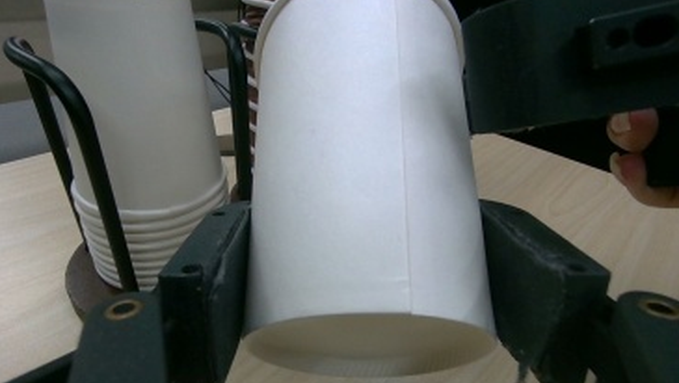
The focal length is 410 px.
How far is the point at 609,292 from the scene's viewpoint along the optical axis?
0.251 m

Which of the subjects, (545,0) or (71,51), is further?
(71,51)

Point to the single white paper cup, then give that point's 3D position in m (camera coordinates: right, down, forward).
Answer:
(365,164), at (0.005, -0.005, 0.075)

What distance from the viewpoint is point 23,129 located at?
1.807 m

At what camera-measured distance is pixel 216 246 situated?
75mm

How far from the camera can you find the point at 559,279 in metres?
0.064

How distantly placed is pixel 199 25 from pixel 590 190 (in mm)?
346

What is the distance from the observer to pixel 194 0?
153.2cm

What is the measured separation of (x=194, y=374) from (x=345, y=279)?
3.2 cm

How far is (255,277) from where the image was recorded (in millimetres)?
80

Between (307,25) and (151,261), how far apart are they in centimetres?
14.8

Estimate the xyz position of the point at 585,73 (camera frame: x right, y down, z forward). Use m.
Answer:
(0.042, -0.020, 0.070)

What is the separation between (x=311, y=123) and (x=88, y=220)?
15.8 centimetres

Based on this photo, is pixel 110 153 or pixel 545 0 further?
pixel 110 153

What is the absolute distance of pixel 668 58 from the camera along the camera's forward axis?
6.7 cm

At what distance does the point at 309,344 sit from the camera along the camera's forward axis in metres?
0.082

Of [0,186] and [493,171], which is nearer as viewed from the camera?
[0,186]

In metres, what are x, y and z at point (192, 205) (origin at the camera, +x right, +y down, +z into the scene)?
(-0.070, 0.007, 0.190)
